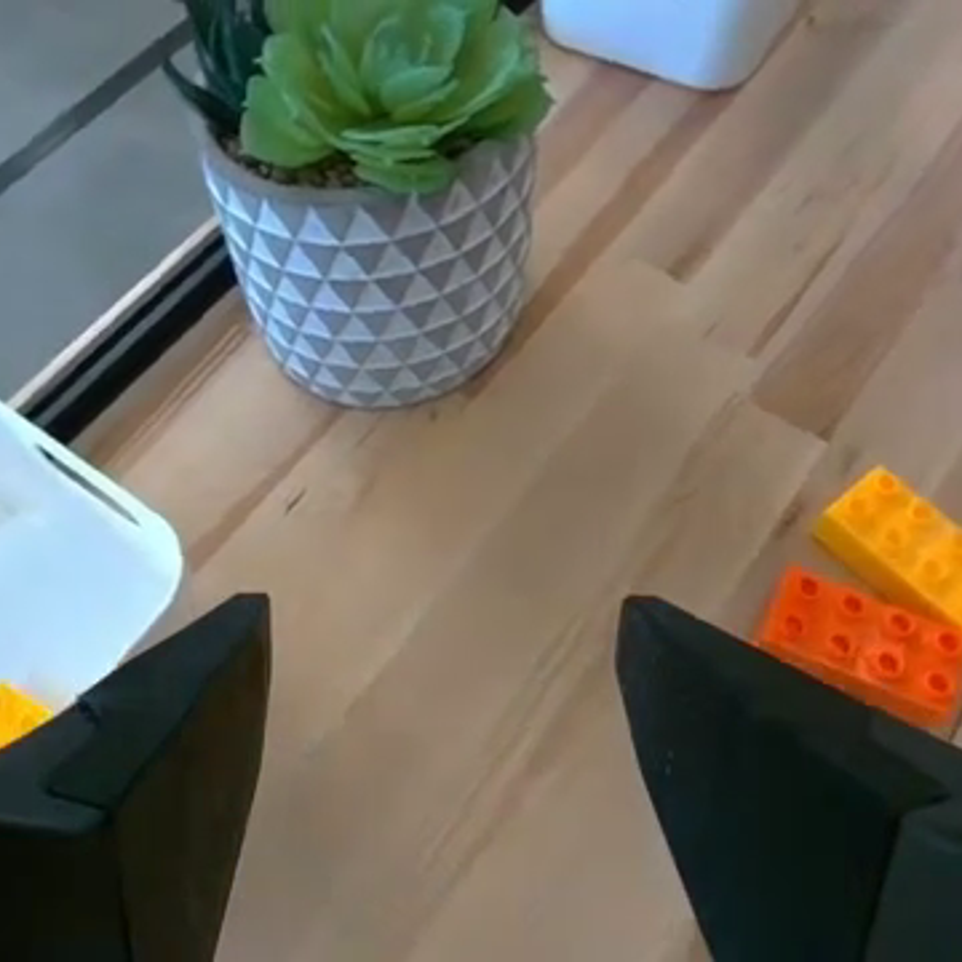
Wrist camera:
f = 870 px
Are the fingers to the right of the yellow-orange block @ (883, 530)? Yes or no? No.
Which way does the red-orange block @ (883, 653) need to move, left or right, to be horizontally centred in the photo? Left.
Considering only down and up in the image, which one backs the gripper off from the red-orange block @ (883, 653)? Up.
